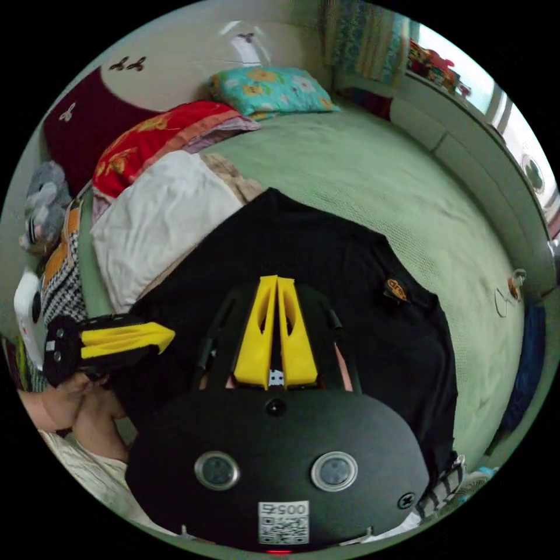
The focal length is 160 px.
> pixel column 226, row 393 vs the white cloth at column 160, row 216, which is further away
white cloth at column 160, row 216
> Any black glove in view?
No.
> I want to know how far pixel column 248, row 188 is from the bedcover at column 373, row 169. Report lengths in centimeters. Leave out the unit.
35.8
> please estimate depth for pixel column 185, row 160
Report lengths in centimeters. Leave out the unit.
25.6
> How far away from the viewer does the small orange tag sit, in centimeters? Leave out the unit.
20.9
> Does the camera see pixel column 387, row 295 from a shorter distance than pixel column 325, row 158?
Yes.
